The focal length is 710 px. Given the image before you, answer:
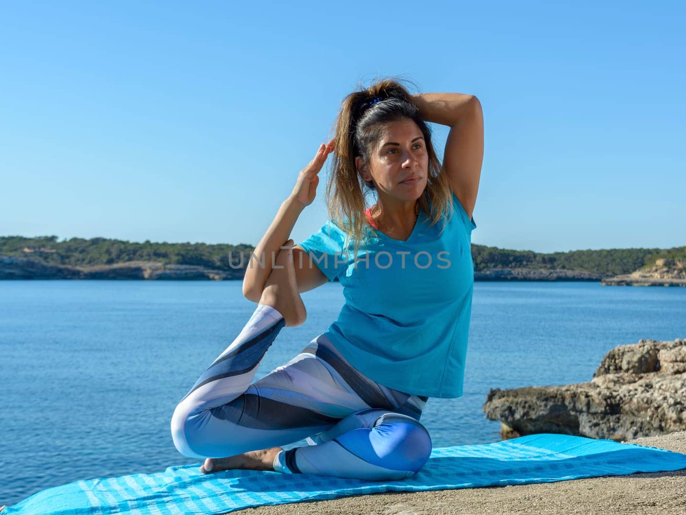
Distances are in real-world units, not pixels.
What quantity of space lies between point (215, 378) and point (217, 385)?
1.4 inches

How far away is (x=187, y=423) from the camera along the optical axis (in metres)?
3.14

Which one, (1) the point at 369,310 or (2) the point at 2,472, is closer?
(1) the point at 369,310

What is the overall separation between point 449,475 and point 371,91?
6.21 feet

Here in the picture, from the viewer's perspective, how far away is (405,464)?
3149mm

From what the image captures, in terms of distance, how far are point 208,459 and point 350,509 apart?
95cm

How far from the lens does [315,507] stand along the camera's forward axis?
2.78 metres

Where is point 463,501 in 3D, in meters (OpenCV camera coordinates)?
(0.48, 0.97, 2.84)

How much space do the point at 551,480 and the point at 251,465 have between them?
1.38 meters

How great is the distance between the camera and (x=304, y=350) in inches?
137

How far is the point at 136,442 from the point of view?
12.2 metres

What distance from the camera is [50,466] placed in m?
10.6

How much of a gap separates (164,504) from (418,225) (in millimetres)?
1671

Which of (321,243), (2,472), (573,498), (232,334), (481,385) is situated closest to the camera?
(573,498)

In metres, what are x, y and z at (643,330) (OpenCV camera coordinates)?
(17.05, 4.14, 40.40)

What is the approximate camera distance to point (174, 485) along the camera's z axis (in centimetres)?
324

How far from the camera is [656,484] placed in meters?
3.05

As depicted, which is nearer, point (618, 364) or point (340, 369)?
point (340, 369)

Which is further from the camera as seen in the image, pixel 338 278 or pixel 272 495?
pixel 338 278

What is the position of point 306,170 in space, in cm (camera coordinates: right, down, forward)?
(-17, -41, 335)

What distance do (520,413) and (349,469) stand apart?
6.51 metres

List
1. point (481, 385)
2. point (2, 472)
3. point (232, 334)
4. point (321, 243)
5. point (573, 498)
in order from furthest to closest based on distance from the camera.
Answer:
point (232, 334) → point (481, 385) → point (2, 472) → point (321, 243) → point (573, 498)

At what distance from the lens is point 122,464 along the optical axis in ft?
34.8
